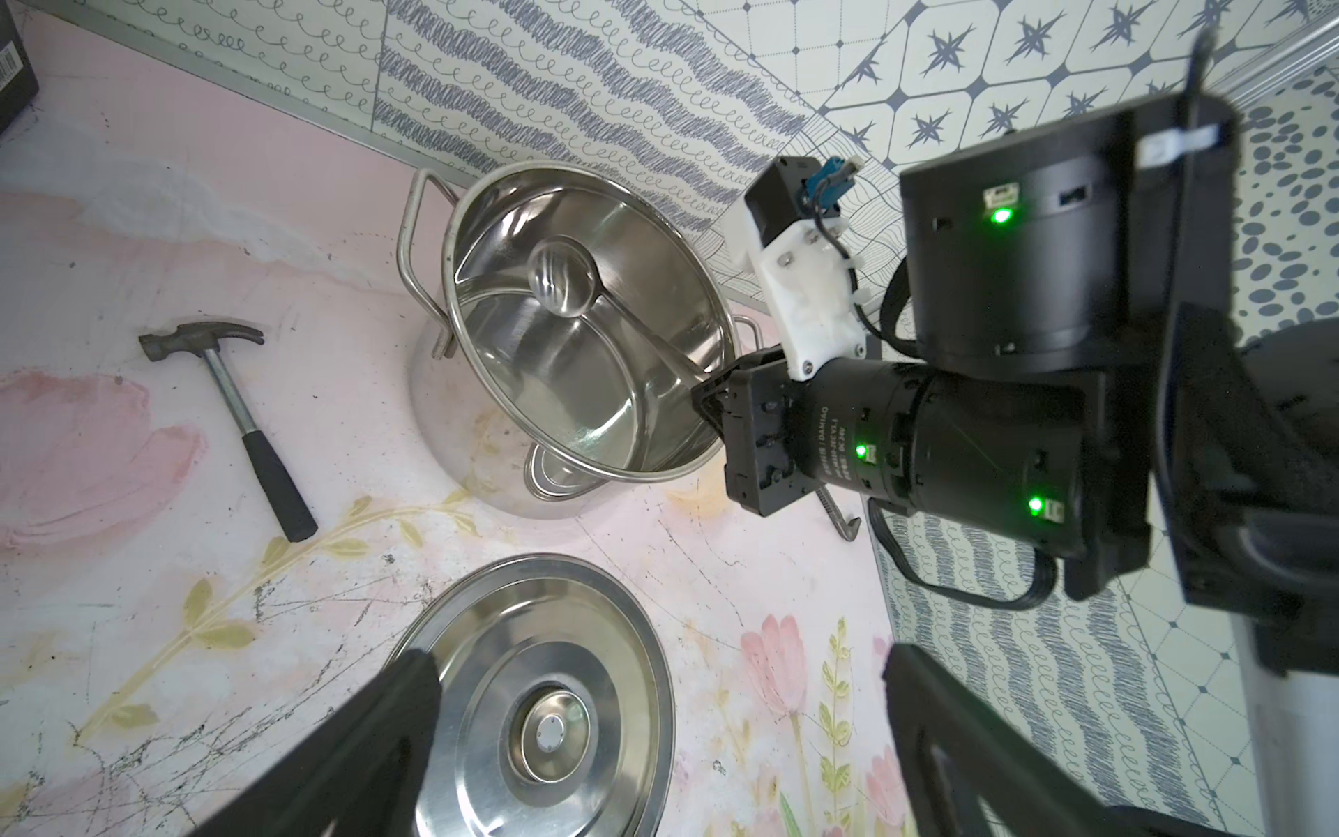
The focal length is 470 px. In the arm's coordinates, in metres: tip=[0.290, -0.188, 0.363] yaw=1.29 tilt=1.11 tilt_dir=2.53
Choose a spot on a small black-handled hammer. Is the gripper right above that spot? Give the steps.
Small black-handled hammer: at (238, 412)
Going straight down, the gripper lands at: (398, 699)
Error right in the image ≈ -0.152 m
Error up in the image ≈ 0.166 m
Image right, in the arm's axes = (cos(yaw), sin(yaw)) = (cos(1.29), sin(1.29)) = (0.277, 0.961)
Image up, in the arm's axes = (-sin(yaw), cos(yaw)) = (-0.961, 0.277)
Move = error right × image right + error up × image up = -0.152 × (0.277, 0.961) + 0.166 × (-0.961, 0.277) = (-0.202, -0.100) m
New position = tip + move = (0.290, -0.188) + (-0.202, -0.100) = (0.088, -0.288) m
Distance to move = √((-0.202)² + (-0.100)²) = 0.225 m
Lined up (within 0.02 m)? 0.225 ≥ 0.02, so no
